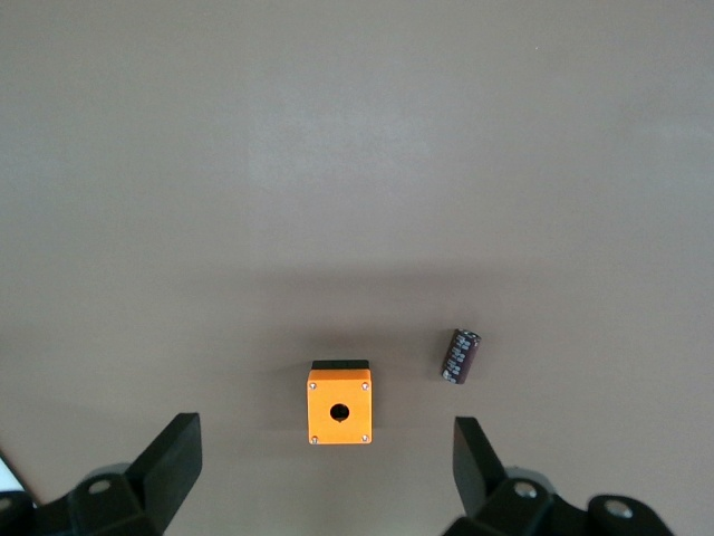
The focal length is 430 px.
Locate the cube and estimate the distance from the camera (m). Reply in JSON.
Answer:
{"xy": [339, 409], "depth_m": 0.509}

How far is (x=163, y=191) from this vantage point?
1.645ft

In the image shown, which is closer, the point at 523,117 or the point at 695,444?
the point at 523,117

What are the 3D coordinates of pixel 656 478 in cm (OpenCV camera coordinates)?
(40.1, 28.2, 57.8)

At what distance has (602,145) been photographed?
503 millimetres

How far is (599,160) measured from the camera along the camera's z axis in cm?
50.6

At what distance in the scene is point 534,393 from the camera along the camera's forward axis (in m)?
0.55

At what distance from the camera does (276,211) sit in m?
0.51

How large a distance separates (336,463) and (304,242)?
29.4 cm

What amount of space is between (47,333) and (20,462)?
0.18 metres

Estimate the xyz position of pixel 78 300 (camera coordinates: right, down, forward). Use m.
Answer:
(-0.342, 0.038, 0.521)

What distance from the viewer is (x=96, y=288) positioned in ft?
1.70

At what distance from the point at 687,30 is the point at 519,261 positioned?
12.45 inches

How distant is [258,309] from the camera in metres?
0.53

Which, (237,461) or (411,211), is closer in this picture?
(411,211)

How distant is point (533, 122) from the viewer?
0.50 m

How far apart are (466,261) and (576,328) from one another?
167 millimetres

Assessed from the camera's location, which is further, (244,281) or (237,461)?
(237,461)
